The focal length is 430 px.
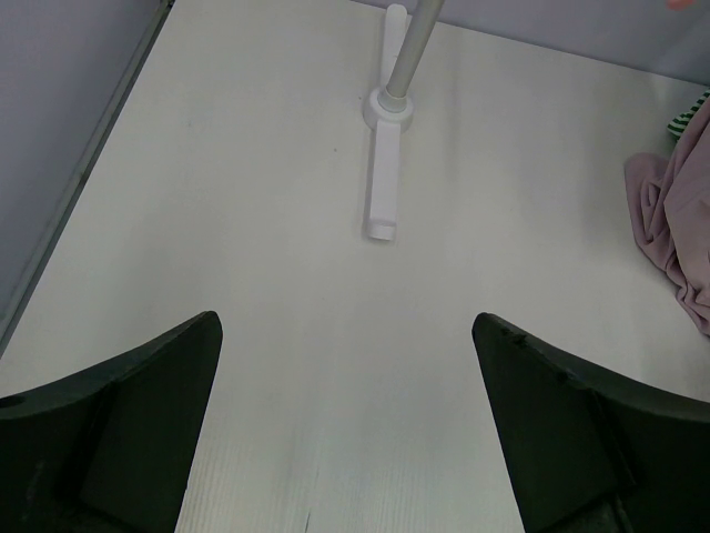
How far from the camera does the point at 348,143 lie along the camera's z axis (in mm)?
518

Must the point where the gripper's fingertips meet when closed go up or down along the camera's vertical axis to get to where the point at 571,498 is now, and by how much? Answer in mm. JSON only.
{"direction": "down", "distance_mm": 26}

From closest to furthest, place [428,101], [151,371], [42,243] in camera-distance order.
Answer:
[151,371] < [42,243] < [428,101]

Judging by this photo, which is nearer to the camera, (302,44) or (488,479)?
(488,479)

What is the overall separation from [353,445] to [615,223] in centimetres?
41.6

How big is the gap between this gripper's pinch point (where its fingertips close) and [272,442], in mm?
269

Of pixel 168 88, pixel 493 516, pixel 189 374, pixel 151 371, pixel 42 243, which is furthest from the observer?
pixel 168 88

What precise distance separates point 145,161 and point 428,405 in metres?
0.391

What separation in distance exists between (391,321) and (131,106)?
38.5cm

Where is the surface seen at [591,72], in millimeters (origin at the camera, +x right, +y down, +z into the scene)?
(355, -298, 646)

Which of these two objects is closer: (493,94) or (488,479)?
(488,479)

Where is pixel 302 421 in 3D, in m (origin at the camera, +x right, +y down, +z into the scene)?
(-0.048, 0.134, 0.385)

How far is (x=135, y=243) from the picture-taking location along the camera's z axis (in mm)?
428

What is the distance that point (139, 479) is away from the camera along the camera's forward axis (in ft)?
0.304

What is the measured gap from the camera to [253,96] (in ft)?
1.728

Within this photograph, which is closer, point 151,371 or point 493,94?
point 151,371

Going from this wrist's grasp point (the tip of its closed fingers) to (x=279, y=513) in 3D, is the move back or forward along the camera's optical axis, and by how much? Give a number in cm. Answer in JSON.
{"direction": "forward", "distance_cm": 20.4}

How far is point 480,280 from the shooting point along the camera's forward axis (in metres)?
0.470

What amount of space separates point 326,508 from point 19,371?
0.287 metres

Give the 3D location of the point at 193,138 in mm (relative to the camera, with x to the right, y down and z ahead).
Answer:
(-185, -150, 489)

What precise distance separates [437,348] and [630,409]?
0.366m

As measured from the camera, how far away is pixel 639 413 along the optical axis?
67 mm

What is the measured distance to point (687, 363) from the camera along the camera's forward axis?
1.535 feet

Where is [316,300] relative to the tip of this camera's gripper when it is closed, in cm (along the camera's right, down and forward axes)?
(-3.8, 1.0, 28.3)

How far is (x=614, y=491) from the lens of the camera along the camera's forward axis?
72 mm

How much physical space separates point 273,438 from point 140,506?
0.982 feet

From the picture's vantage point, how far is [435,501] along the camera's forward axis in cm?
37.4
